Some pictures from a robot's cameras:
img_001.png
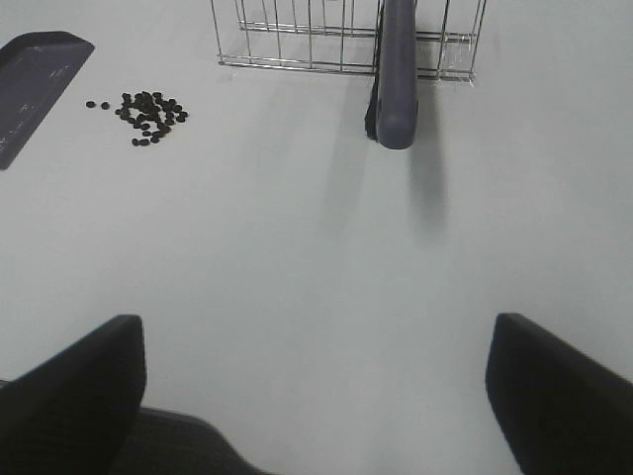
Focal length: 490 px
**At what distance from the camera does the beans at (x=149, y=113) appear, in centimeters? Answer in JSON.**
{"answer_cm": 54.0}

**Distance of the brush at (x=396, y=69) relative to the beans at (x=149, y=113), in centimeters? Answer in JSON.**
{"answer_cm": 30.5}

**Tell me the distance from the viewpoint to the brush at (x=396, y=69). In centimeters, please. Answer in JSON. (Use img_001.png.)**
{"answer_cm": 34.8}

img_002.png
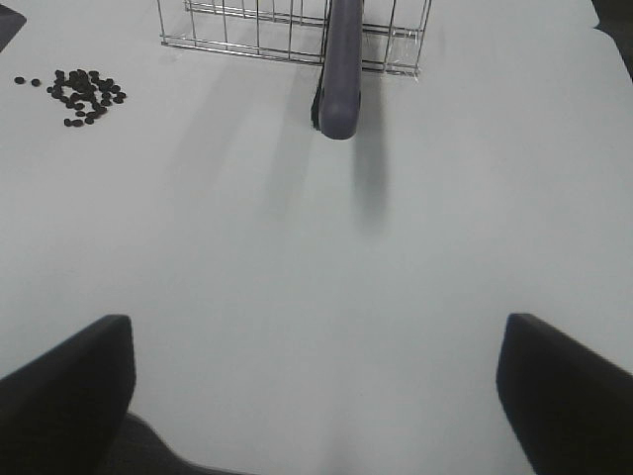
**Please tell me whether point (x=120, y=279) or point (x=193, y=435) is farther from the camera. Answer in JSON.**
{"answer": "point (x=120, y=279)"}

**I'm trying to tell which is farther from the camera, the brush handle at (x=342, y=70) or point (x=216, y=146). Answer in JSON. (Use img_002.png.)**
{"answer": "point (x=216, y=146)"}

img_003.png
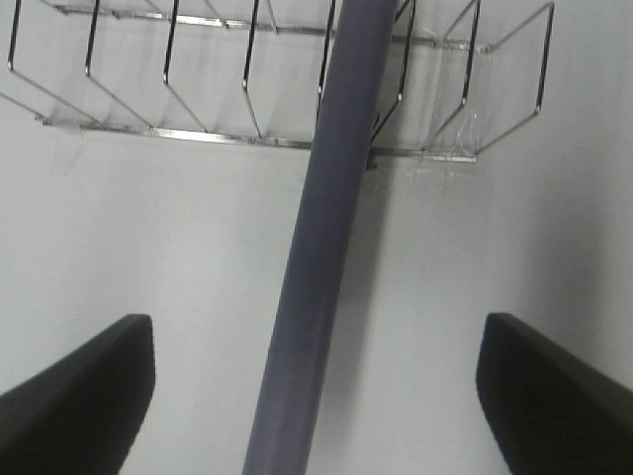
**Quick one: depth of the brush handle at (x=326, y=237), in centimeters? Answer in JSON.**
{"answer_cm": 24.1}

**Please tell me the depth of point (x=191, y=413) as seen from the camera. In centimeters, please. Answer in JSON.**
{"answer_cm": 34.1}

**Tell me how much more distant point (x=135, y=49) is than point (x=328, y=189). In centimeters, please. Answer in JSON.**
{"answer_cm": 10.0}

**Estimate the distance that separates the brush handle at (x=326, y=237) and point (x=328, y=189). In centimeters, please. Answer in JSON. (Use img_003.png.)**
{"answer_cm": 2.5}

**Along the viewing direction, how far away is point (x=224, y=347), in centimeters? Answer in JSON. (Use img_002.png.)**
{"answer_cm": 35.2}

